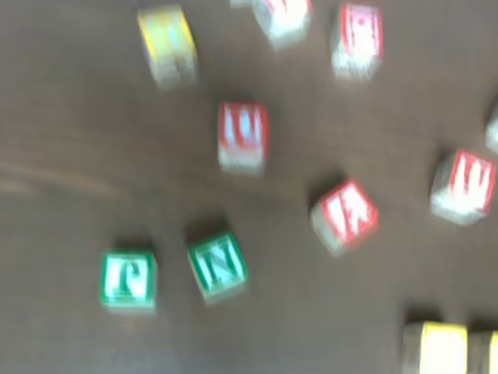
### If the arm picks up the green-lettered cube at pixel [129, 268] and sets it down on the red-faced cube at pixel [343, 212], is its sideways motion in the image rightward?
yes

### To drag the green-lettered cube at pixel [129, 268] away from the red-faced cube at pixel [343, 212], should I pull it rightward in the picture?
no

